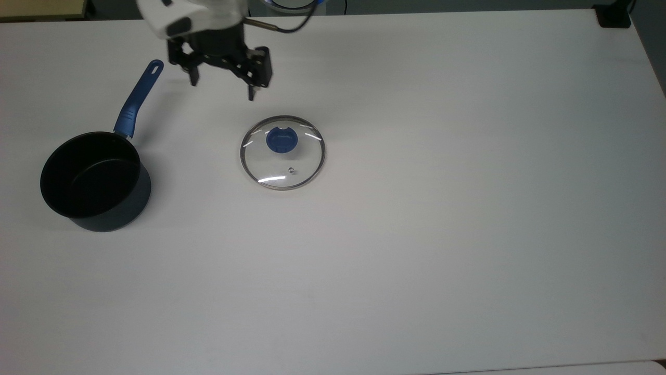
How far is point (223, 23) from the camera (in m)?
0.566
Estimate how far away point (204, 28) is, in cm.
58.5
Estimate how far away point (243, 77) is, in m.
0.681
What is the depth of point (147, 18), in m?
0.539
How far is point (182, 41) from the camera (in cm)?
65.8
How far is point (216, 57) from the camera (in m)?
0.661
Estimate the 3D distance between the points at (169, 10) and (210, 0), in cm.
4.9
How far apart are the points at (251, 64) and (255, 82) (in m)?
0.026
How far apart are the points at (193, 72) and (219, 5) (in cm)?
19.3
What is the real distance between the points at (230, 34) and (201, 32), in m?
0.036
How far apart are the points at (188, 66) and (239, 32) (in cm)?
12.7
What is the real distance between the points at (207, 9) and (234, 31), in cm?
6.1
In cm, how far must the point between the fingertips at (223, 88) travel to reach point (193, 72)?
5.2
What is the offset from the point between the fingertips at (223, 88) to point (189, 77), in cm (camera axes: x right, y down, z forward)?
-5.0, -1.3, -1.7
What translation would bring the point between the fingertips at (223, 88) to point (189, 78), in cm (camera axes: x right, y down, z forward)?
-5.1, -1.3, -1.4
